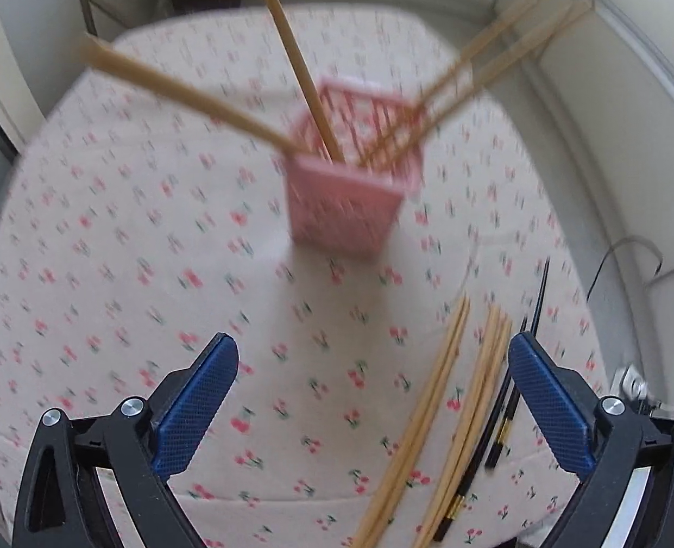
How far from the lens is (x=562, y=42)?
2.004ft

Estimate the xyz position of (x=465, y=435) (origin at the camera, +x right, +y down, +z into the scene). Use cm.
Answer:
(9.0, 12.1, 21.3)

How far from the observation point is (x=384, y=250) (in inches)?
10.35

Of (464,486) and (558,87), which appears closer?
(464,486)

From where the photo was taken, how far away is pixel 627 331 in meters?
0.554

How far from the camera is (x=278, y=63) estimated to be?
32.0 centimetres

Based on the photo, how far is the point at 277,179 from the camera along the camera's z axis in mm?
275

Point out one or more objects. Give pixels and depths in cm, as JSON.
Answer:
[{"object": "pink basket", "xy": [353, 193], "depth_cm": 17.7}, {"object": "table", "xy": [103, 269], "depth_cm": 22.8}]

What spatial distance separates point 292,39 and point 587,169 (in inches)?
33.53

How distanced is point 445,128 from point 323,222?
0.662 feet

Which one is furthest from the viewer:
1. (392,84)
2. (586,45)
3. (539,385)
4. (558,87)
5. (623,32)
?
(558,87)

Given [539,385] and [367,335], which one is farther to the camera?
[367,335]

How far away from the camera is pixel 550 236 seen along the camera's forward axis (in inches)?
11.43

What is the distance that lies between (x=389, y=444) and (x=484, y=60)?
1098 mm

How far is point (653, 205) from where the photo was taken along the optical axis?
0.459m

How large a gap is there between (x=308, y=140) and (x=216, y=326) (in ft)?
0.462

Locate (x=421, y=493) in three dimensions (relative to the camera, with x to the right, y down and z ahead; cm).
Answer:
(5.5, 16.0, 19.9)

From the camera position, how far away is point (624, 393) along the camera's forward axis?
1.513 ft
